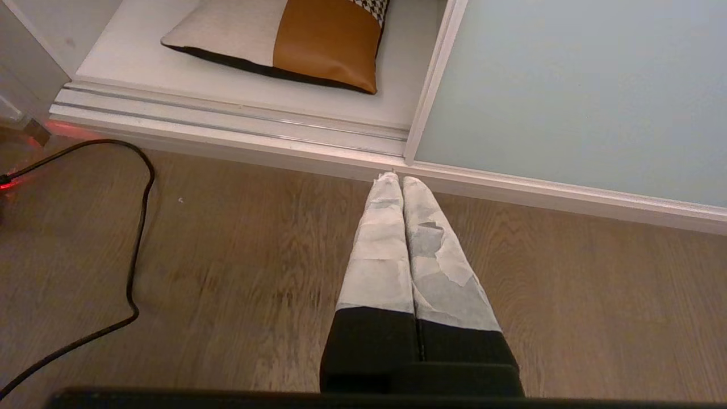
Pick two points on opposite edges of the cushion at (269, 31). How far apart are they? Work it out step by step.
True size ≈ 39.6 cm
Opposite edges: (183, 20), (377, 46)
Size in pixels = sqrt((377 - 183)^2 + (46 - 20)^2) = 196 px
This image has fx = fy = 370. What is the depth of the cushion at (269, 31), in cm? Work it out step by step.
Depth = focal length * true size / size in pixels = 370 * 39.6 / 196 = 74.8 cm
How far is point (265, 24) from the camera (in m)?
0.72
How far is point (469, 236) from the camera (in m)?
0.79
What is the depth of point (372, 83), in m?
0.74
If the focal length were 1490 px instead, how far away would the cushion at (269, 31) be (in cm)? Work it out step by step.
Depth = focal length * true size / size in pixels = 1490 * 39.6 / 196 = 301.0 cm
